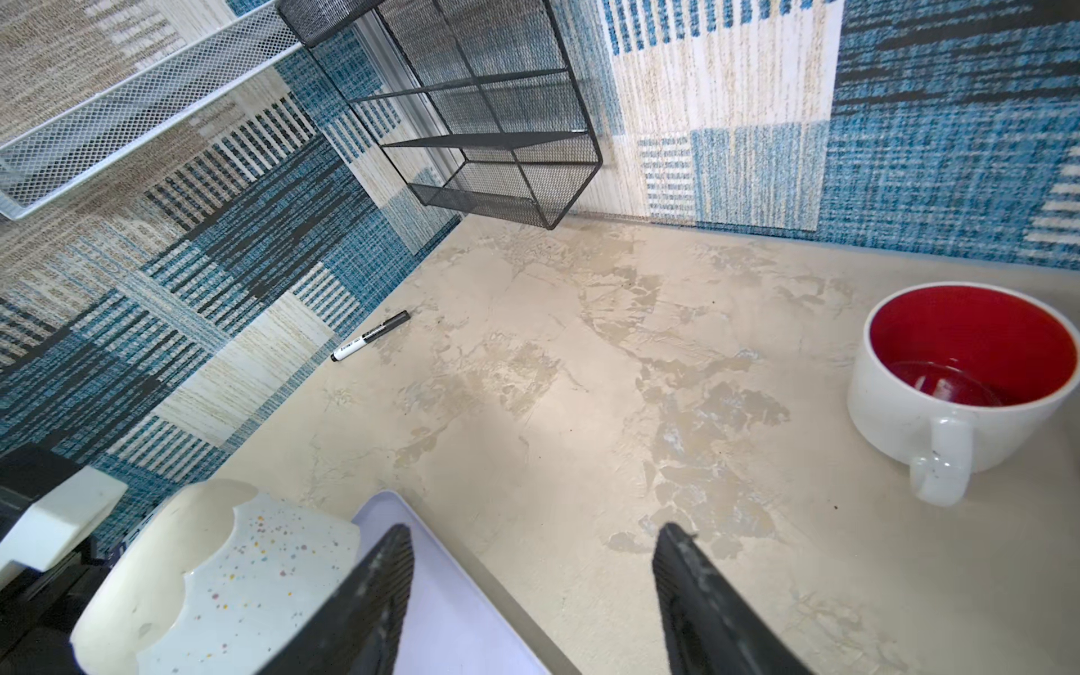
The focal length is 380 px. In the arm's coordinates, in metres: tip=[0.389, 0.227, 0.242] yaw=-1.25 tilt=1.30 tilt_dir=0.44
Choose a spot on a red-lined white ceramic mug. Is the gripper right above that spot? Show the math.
Red-lined white ceramic mug: pixel (969, 355)
Spot straight below the gripper: (671, 672)
Offset right in the picture ≈ 0.237 m
Offset up in the picture ≈ 0.135 m
Picture right, in the arm's axes = (cos(yaw), sin(yaw)) = (cos(-1.25), sin(-1.25)) = (0.315, -0.949)
Picture up, in the arm's axes = (-sin(yaw), cos(yaw)) = (0.949, 0.315)
Move = offset right × picture right + offset up × picture up = 0.237 × (0.315, -0.949) + 0.135 × (0.949, 0.315) = (0.203, -0.182) m
New position = tip + move = (0.389, 0.227) + (0.203, -0.182) = (0.592, 0.045) m
Length of the move = √(0.203² + (-0.182)²) = 0.273 m
Lined up (within 0.02 m)? 0.273 ≥ 0.02, so no
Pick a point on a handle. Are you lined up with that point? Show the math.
Handle: pixel (939, 469)
Spot straight below the gripper: (671, 672)
Offset right in the picture ≈ 0.165 m
Offset up in the picture ≈ 0.061 m
Picture right, in the arm's axes = (cos(yaw), sin(yaw)) = (cos(-1.25), sin(-1.25)) = (0.315, -0.949)
Picture up, in the arm's axes = (-sin(yaw), cos(yaw)) = (0.949, 0.315)
Move = offset right × picture right + offset up × picture up = 0.165 × (0.315, -0.949) + 0.061 × (0.949, 0.315) = (0.110, -0.137) m
New position = tip + move = (0.389, 0.227) + (0.110, -0.137) = (0.499, 0.090) m
Length of the move = √(0.110² + (-0.137)²) = 0.176 m
Lined up (within 0.02 m)? 0.176 ≥ 0.02, so no
